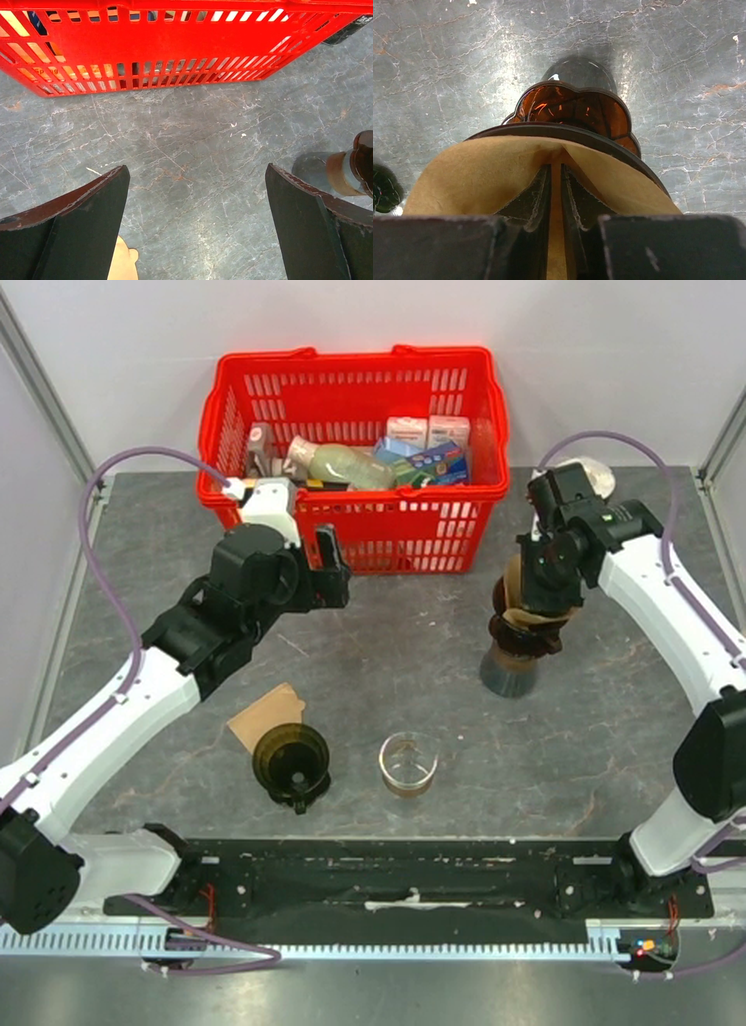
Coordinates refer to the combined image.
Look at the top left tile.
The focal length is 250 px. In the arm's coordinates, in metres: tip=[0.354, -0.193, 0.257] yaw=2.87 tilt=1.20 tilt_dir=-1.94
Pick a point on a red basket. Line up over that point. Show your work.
Red basket: pixel (182, 35)
Where the gripper would land: (159, 201)
Gap right in the image ≈ 0.001 m
Gap up in the image ≈ 0.158 m
Image right, in the arm's axes = (cos(yaw), sin(yaw)) = (cos(2.87), sin(2.87)) = (-0.963, 0.268)
Image up, in the arm's axes = (-sin(yaw), cos(yaw)) = (-0.268, -0.963)
Move = gap right × image right + gap up × image up = 0.001 × (-0.963, 0.268) + 0.158 × (-0.268, -0.963) = (-0.043, -0.152) m
Goal = tip + move = (0.354, -0.193) + (-0.043, -0.152) = (0.311, -0.345) m
Distance to move = √((-0.043)² + (-0.152)²) = 0.158 m
Lined up already (within 0.02 m)? 0.158 ≥ 0.02, so no
